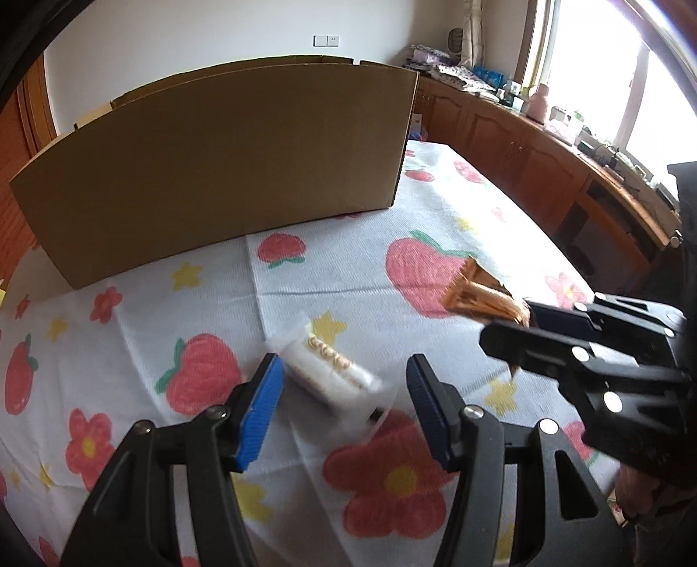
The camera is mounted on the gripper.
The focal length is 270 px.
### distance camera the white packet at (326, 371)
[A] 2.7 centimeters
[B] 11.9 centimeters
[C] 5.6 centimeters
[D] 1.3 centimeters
[B] 11.9 centimeters

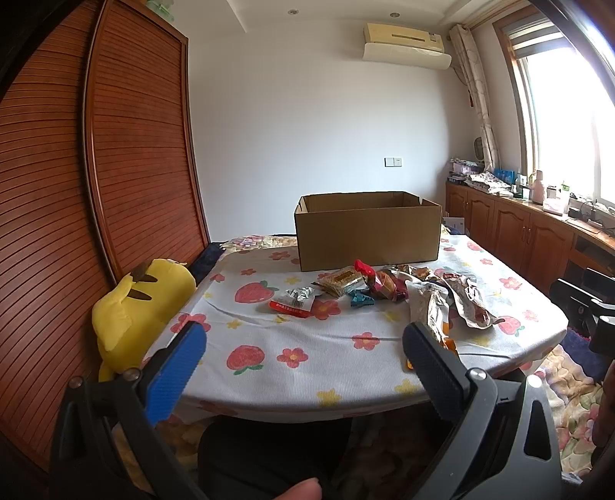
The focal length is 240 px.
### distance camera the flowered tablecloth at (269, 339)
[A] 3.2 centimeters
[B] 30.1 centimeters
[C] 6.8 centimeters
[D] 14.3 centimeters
[B] 30.1 centimeters

